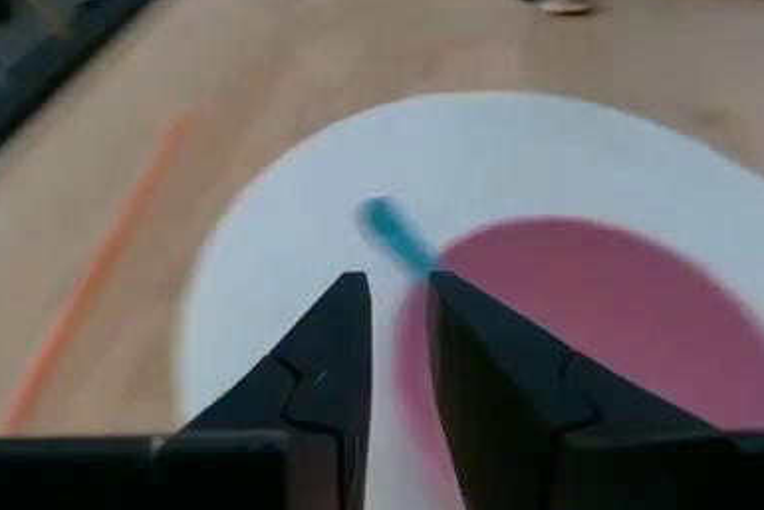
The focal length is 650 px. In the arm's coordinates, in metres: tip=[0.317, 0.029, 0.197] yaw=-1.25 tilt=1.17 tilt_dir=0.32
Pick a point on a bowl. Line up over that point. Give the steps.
Bowl: pixel (626, 312)
Going straight down, the gripper lands: below the picture
Gap right in the picture ≈ 0.121 m
Gap up in the picture ≈ 0.104 m
Picture right, in the arm's axes = (cos(yaw), sin(yaw)) = (cos(-1.25), sin(-1.25)) = (0.315, -0.949)
Picture up, in the arm's axes = (-sin(yaw), cos(yaw)) = (0.949, 0.315)
Move = gap right × picture right + gap up × picture up = 0.121 × (0.315, -0.949) + 0.104 × (0.949, 0.315) = (0.137, -0.082) m
New position = tip + move = (0.317, 0.029) + (0.137, -0.082) = (0.454, -0.053) m
Distance to move = √(0.137² + (-0.082)²) = 0.160 m
Lined up before the move (within 0.02 m)? 0.160 ≥ 0.02, so no
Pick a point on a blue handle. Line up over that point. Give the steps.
Blue handle: pixel (391, 233)
Going straight down, the gripper lands: below the picture
Gap right in the picture ≈ 0.014 m
Gap up in the picture ≈ 0.115 m
Picture right, in the arm's axes = (cos(yaw), sin(yaw)) = (cos(-1.25), sin(-1.25)) = (0.315, -0.949)
Picture up, in the arm's axes = (-sin(yaw), cos(yaw)) = (0.949, 0.315)
Move = gap right × picture right + gap up × picture up = 0.014 × (0.315, -0.949) + 0.115 × (0.949, 0.315) = (0.114, 0.023) m
New position = tip + move = (0.317, 0.029) + (0.114, 0.023) = (0.431, 0.052) m
Distance to move = √(0.114² + 0.023²) = 0.116 m
Lined up before the move (within 0.02 m)? 0.116 ≥ 0.02, so no
